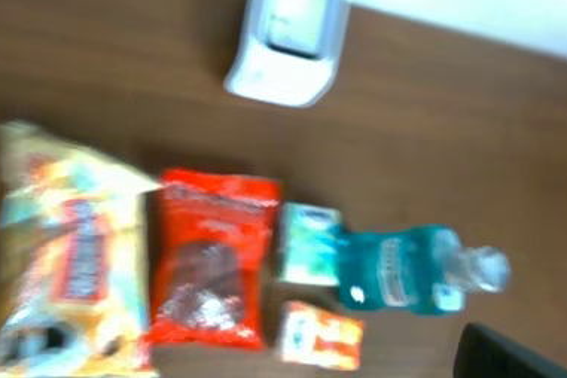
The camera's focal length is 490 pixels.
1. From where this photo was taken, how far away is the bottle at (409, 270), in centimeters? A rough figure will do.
40
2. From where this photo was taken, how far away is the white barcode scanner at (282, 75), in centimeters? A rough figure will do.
46
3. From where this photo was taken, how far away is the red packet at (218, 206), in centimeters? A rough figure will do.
43
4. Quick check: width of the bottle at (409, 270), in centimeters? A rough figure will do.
7
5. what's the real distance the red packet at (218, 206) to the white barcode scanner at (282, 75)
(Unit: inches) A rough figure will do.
6
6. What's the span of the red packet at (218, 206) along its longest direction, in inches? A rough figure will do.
6
